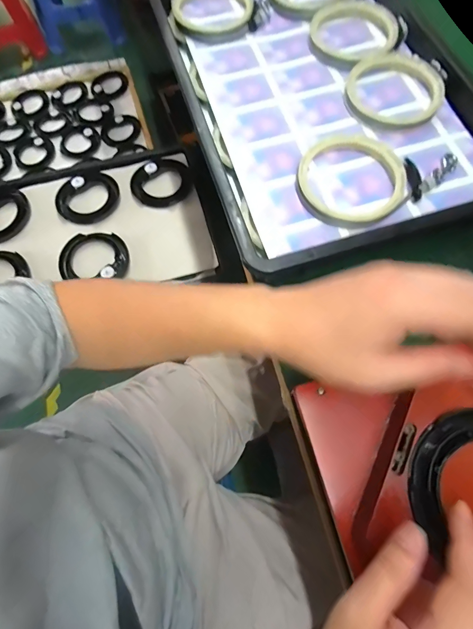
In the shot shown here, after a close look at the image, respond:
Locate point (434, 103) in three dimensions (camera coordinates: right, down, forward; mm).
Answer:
(256, -273, 406)

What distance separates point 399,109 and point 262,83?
0.631 feet

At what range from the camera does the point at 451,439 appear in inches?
10.66

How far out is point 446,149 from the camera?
39.9 centimetres

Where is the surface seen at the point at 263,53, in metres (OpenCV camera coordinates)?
(0.040, -0.390, 0.462)

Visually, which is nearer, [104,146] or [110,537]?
[110,537]

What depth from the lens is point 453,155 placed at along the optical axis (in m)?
0.40

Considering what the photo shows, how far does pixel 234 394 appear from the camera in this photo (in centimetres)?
54.4

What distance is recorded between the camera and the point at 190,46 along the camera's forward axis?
1.556 feet

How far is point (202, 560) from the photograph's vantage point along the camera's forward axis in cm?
42.8

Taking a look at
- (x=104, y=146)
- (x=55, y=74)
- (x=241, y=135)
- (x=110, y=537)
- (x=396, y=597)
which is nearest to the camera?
(x=396, y=597)

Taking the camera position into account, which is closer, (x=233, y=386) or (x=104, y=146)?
(x=233, y=386)

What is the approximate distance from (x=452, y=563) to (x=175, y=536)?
12.59 inches

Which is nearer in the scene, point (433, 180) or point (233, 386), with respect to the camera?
point (433, 180)

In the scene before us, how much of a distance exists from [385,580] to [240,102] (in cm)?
53.1

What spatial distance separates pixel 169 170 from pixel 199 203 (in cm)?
11.3

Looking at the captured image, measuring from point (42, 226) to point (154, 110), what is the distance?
1.17 metres

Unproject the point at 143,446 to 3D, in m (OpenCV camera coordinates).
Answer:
(-0.134, 0.190, 0.468)

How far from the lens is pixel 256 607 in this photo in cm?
45.8

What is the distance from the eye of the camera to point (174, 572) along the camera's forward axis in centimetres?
38.5

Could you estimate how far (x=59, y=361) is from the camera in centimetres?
27.8

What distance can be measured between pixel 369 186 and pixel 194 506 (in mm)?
476

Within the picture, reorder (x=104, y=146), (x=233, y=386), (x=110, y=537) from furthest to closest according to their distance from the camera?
(x=104, y=146), (x=233, y=386), (x=110, y=537)
